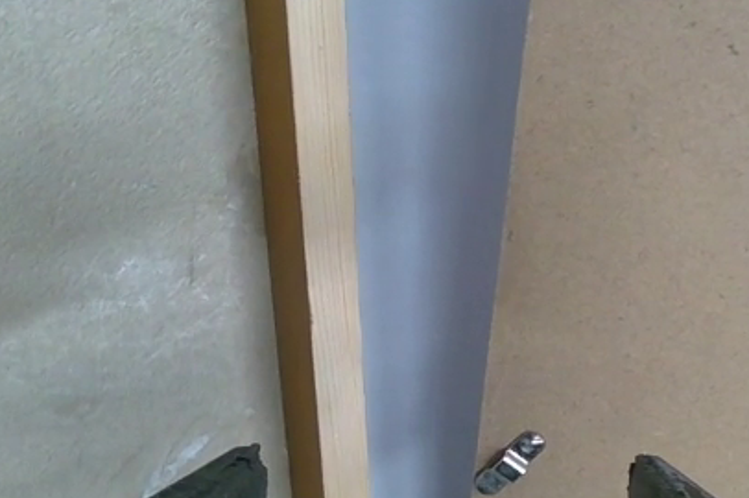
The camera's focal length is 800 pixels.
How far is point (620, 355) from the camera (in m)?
0.195
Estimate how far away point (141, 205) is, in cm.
18.1
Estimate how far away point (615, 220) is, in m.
0.179
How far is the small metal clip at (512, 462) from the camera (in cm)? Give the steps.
True size ≈ 2.3 cm
Opposite edges: (482, 493), (540, 435)
Size in the image = sqrt((540 - 482)^2 + (493 - 435)^2) = 82 px
Distance = focal length * true size / size in the image = 800 * 2.3 / 82 = 22.4 cm
